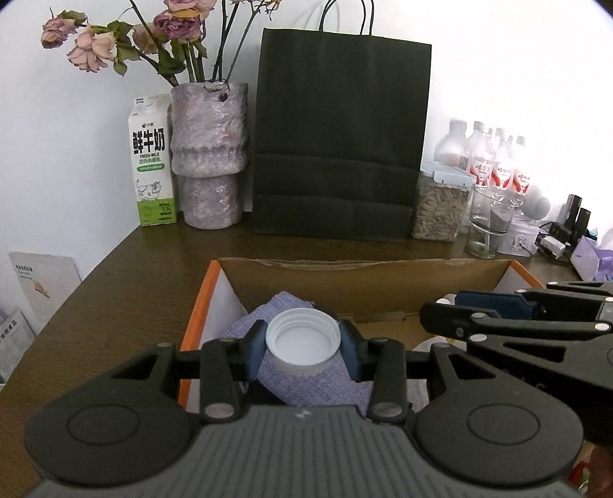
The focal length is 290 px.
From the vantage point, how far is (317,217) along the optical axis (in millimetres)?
444

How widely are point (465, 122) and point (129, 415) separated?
0.62 m

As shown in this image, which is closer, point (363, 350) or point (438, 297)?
point (363, 350)

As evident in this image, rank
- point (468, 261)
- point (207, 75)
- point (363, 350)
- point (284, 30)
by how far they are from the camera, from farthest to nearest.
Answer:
point (207, 75) → point (284, 30) → point (468, 261) → point (363, 350)

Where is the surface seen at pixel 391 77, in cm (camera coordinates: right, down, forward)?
(12.4, -25.6, 33.8)

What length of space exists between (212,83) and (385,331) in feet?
1.28

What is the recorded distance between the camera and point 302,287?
26.3cm

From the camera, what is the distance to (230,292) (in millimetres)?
252

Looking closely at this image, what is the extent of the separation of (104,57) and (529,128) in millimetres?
797

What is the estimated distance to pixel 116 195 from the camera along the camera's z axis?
0.54 m

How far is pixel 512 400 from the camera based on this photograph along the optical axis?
51 mm

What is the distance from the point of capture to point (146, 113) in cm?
37.9

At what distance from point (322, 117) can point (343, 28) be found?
0.21 meters

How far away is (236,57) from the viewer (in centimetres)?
39.7

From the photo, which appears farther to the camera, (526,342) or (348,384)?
(348,384)

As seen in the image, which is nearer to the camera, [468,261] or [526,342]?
[526,342]

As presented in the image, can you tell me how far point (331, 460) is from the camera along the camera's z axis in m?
0.04

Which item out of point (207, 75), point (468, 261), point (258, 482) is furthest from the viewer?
point (207, 75)

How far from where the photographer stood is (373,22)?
375 mm

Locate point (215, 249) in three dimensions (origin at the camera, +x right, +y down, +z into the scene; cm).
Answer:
(-13.0, -1.0, 40.9)

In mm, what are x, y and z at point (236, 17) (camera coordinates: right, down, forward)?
(-121, -426, 368)

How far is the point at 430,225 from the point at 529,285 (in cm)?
23.2

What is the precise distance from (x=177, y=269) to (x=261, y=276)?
0.552ft
